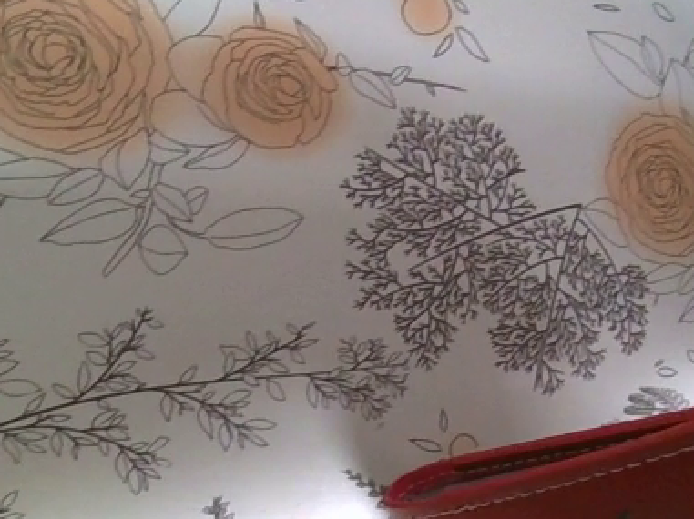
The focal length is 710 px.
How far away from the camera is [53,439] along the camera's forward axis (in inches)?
5.29

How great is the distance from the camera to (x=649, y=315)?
17.8 cm

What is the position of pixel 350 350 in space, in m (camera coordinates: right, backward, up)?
(0.001, -0.154, -0.020)

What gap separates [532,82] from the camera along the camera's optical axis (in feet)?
0.582

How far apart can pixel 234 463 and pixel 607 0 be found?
5.88 inches

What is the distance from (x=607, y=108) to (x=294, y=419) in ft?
0.370

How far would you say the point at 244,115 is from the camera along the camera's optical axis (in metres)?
0.155

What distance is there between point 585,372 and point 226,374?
0.287 feet

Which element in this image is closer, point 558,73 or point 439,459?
point 439,459

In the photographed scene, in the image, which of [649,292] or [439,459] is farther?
[649,292]

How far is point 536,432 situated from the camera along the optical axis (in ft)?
0.539

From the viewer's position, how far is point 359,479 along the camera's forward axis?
0.492 feet

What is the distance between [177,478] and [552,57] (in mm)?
133

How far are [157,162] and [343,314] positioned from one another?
4.9 cm

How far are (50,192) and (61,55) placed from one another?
2.7 centimetres

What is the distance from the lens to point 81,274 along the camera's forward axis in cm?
14.0

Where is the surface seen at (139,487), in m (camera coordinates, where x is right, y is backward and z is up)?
(-0.040, -0.137, -0.044)

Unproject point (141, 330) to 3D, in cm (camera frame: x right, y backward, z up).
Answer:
(-4.0, -14.2, -1.4)

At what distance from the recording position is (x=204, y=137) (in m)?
0.151

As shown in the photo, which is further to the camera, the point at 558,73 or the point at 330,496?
the point at 558,73

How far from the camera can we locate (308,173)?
157mm
